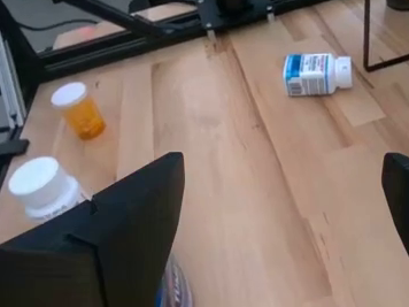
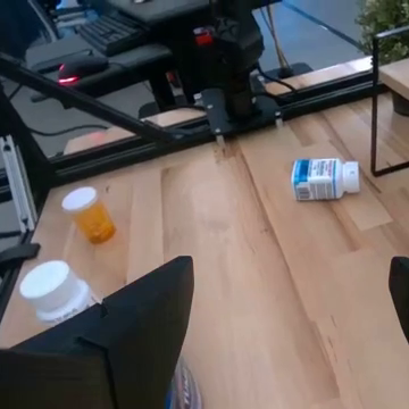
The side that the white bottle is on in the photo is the right.
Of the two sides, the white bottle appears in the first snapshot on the right.
